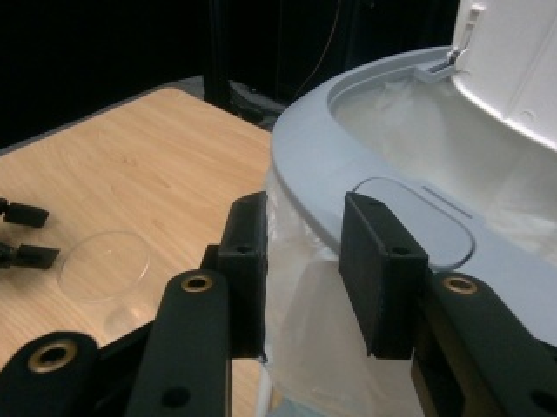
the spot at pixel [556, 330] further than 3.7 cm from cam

yes

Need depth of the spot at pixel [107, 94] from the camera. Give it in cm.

140.4 cm

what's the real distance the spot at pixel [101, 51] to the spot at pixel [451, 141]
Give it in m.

1.364 m

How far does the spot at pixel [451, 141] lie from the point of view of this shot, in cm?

27.3 cm

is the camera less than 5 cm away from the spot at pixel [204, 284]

no

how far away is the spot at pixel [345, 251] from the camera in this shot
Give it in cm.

9.6 cm

